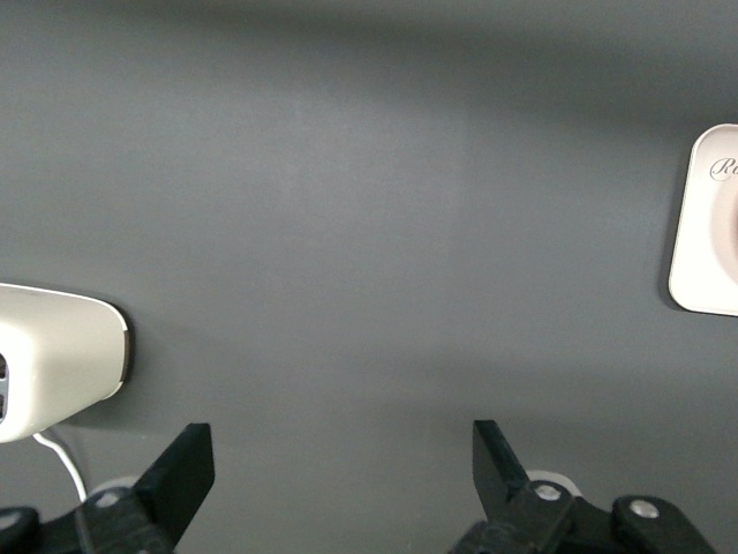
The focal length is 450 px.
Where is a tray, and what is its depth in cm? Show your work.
Position in the image: (698, 230)
Endpoints: (702, 134), (702, 312)
Apparent size = 312 - 134 = 178 px
Physical size ≈ 21.3 cm
Distance from the camera = focal length × physical size / apparent size = 450 × 21.3 / 178 = 53.8 cm
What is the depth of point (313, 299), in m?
0.576
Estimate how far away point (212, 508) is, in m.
0.613
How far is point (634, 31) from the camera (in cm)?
52.2
